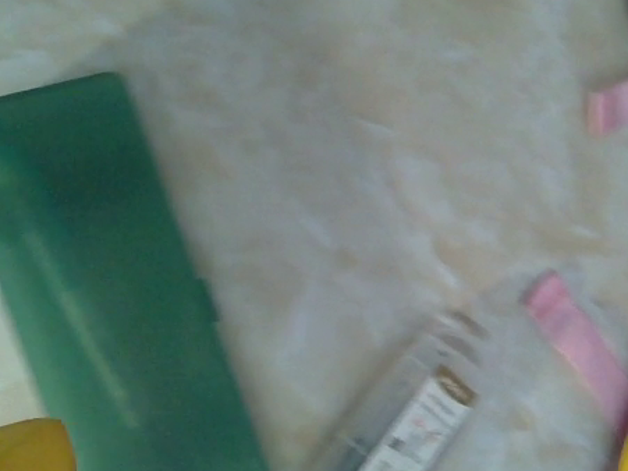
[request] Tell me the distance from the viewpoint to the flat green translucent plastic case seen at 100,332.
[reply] 20.5 cm
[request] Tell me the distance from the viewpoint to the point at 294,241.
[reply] 25.3 cm
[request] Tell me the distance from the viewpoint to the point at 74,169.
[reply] 21.0 cm
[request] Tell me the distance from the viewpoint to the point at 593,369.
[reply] 28.1 cm
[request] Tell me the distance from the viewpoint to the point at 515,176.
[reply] 28.4 cm
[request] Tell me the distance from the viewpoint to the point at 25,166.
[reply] 20.4 cm
